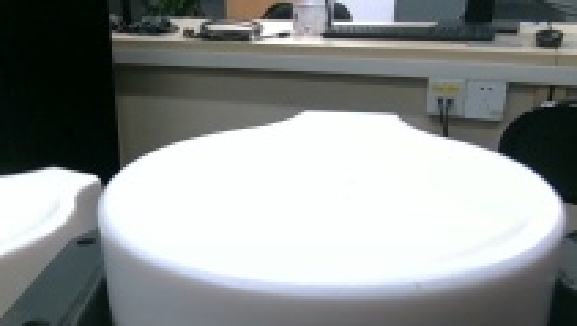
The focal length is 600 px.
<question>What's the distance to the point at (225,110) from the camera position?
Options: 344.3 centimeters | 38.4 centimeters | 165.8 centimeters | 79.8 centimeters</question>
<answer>165.8 centimeters</answer>
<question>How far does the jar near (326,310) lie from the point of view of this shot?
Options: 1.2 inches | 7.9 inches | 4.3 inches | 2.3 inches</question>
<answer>2.3 inches</answer>
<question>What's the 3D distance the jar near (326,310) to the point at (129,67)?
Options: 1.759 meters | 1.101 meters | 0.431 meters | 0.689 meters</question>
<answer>1.759 meters</answer>
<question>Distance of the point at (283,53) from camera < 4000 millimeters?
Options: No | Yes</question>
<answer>Yes</answer>
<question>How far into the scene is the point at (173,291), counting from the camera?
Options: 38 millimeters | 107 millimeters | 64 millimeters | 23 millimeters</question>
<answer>64 millimeters</answer>
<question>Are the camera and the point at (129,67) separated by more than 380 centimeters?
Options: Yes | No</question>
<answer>No</answer>
